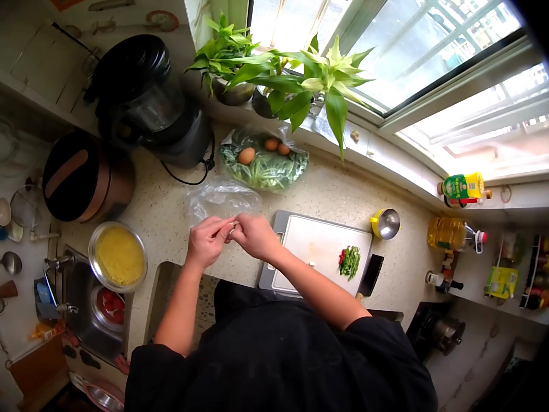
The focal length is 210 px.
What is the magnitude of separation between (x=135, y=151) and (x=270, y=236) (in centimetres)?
61.7

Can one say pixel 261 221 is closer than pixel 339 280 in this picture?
Yes

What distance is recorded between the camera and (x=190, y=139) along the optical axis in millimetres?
516

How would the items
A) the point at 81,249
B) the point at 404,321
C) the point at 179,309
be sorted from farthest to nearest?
the point at 404,321 → the point at 81,249 → the point at 179,309

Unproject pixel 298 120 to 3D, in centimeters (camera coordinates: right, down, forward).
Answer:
(5.5, -18.4, 43.2)

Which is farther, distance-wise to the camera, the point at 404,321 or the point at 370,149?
the point at 404,321

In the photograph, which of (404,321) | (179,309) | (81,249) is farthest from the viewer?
(404,321)

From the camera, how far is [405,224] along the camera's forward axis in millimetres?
846

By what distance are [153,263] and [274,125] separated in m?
0.64

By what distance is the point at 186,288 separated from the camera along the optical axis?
0.40 meters

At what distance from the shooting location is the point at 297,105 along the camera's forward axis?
339 millimetres

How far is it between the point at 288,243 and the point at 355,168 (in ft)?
1.21

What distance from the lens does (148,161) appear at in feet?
2.23

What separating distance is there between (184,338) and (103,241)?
0.50m

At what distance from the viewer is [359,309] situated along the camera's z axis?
1.270ft

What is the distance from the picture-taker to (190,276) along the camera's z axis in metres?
0.40

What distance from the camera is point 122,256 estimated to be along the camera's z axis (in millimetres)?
584

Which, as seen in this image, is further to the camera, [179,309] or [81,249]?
[81,249]

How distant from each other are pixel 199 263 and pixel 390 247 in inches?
31.16

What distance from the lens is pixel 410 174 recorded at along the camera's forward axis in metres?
0.70

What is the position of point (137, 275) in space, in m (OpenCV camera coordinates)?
(-0.469, 0.250, 0.597)

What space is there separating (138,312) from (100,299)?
0.36 meters

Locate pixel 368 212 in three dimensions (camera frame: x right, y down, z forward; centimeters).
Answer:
(38.8, 2.6, 81.3)
